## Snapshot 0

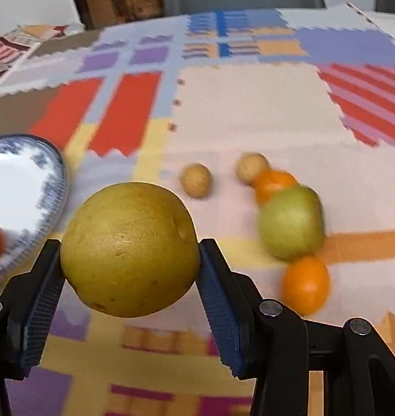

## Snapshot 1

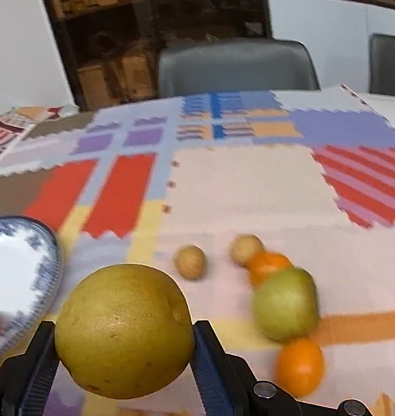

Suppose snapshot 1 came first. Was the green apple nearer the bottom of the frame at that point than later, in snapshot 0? yes
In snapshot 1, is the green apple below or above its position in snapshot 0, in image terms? below
